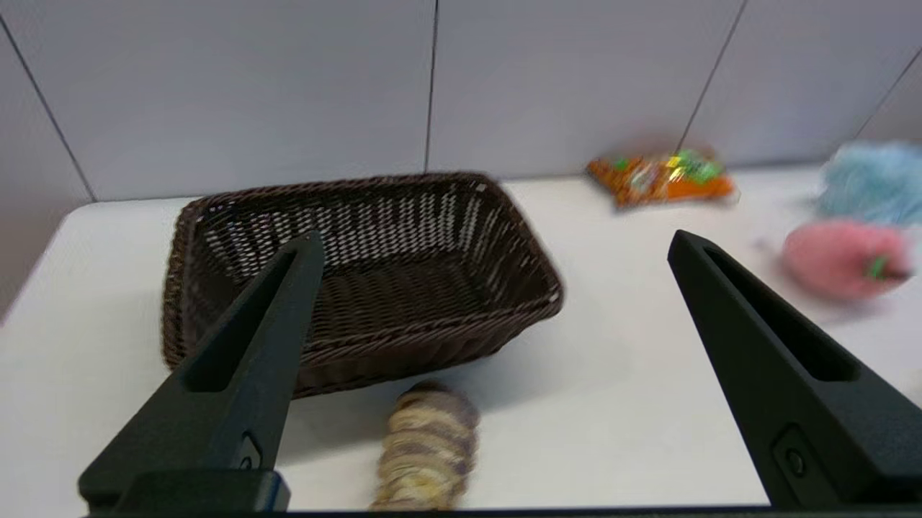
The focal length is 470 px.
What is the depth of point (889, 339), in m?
0.526
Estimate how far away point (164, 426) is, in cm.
6.6
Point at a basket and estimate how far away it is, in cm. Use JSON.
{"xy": [440, 275], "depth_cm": 50.7}
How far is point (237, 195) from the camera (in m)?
0.419
